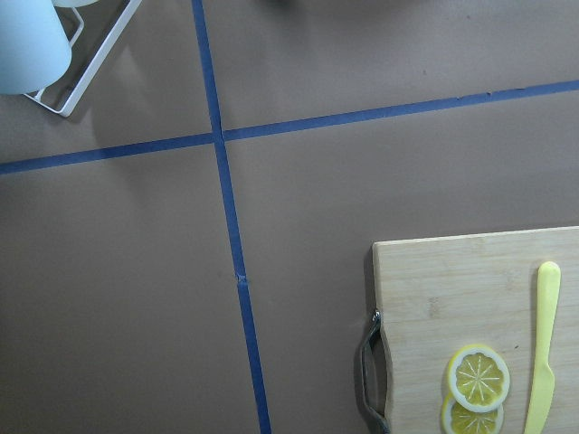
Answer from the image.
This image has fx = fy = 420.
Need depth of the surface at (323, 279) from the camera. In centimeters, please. Estimated at 39.5 cm.
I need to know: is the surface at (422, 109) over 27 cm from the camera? Yep.
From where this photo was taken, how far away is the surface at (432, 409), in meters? 0.378 m.
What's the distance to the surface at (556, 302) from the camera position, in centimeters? 38.6 cm from the camera.
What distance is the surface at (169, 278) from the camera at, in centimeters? About 38.8 cm from the camera.
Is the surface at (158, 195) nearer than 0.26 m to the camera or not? Nope.
